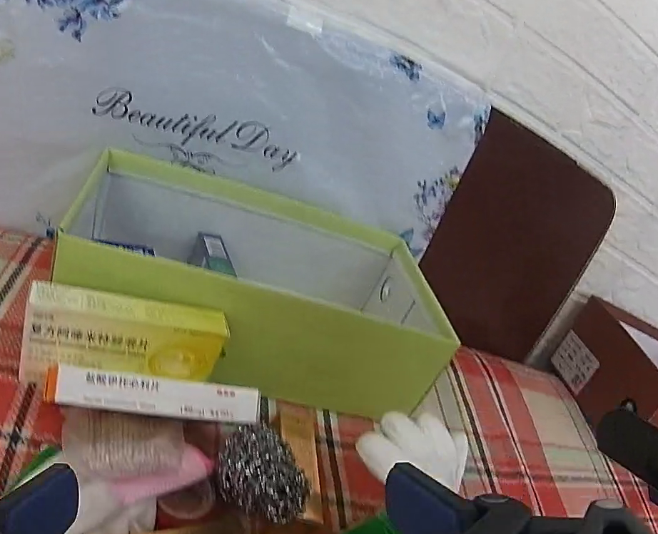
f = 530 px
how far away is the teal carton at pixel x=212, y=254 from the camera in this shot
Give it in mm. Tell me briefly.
The z-distance from the camera to the teal carton at pixel x=212, y=254 is 436 mm.
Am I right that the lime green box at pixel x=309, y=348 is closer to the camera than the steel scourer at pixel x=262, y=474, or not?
No
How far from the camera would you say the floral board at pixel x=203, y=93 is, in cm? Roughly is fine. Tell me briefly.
Looking through the camera, the floral board at pixel x=203, y=93 is about 41 cm away.
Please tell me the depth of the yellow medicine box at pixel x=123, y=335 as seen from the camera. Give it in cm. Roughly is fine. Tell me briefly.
Looking through the camera, the yellow medicine box at pixel x=123, y=335 is about 29 cm away.
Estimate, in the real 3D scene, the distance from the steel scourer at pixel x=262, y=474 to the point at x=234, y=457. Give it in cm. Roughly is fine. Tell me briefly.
distance from the steel scourer at pixel x=262, y=474 to the point at x=234, y=457 is roughly 2 cm
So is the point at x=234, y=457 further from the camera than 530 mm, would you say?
No
